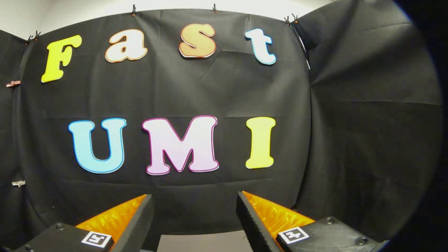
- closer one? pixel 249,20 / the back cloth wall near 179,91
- the back cloth wall near 179,91
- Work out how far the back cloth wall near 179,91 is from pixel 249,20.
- ~71.8 cm
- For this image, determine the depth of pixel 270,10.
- Depth: 97.5 cm.
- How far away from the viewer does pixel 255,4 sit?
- Its depth is about 95.0 cm.
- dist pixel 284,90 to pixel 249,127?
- About 32.7 cm, straight-line.
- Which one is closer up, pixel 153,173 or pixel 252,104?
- The closer one is pixel 153,173.
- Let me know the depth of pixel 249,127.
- It's 86.4 cm away.
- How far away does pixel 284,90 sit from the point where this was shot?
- 92.7 cm from the camera.
